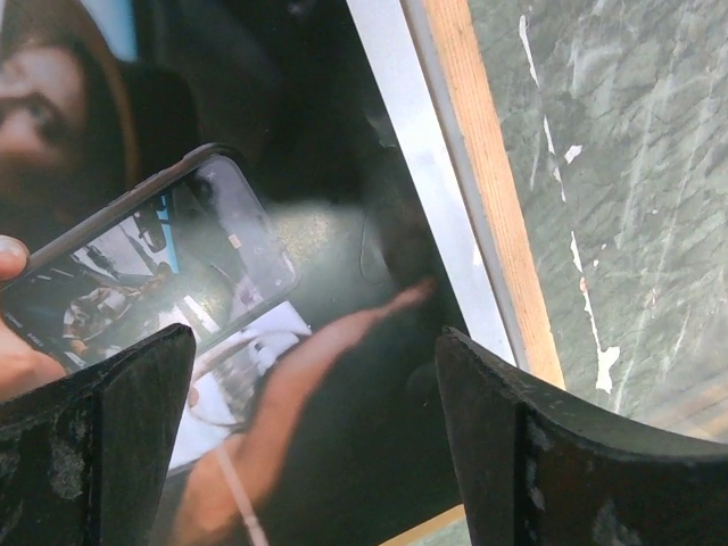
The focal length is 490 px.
Along the camera's viewing axis, pixel <172, 99> is 163 millimetres out.
In this image, the depth of pixel <159, 273> is roughly 188 millimetres.
The z-distance from the camera to pixel <309, 163> is 185 millimetres.
Going straight from pixel <309, 163> to pixel <159, 273> covers 73 millimetres.
